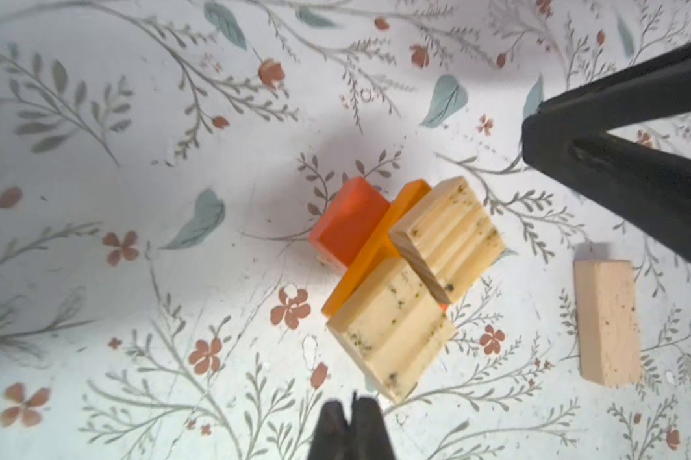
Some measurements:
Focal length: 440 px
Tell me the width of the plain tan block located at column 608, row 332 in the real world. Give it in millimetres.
32 mm
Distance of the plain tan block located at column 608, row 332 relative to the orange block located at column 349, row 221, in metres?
0.163 m
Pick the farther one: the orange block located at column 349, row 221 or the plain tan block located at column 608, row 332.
The plain tan block
